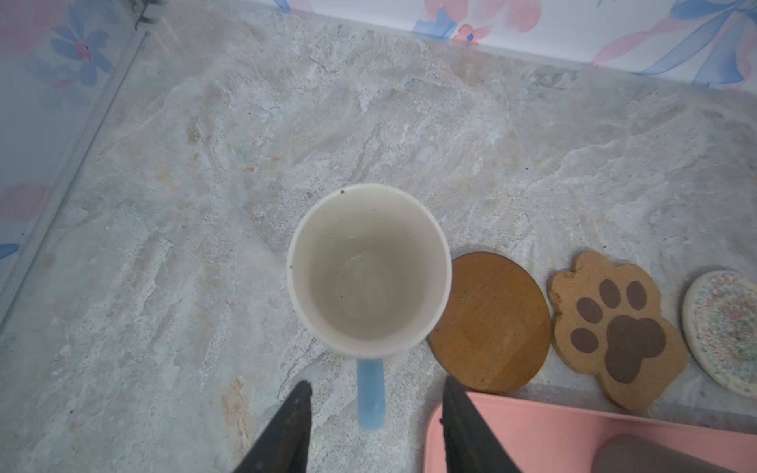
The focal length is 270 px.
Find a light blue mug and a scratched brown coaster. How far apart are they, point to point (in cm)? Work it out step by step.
Light blue mug: at (369, 263), depth ~ 23.5 cm
Scratched brown coaster: at (490, 336), depth ~ 22.4 cm
Difference across the image ~ 11.7 cm
Depth difference = 23.5 - 22.4 = 1.1 cm
Total distance = sqrt(difference across the image**2 + depth difference**2) = sqrt(11.7**2 + 1.1**2) = 11.8 cm
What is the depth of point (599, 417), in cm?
21.7
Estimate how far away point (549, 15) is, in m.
0.307
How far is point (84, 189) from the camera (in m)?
0.249
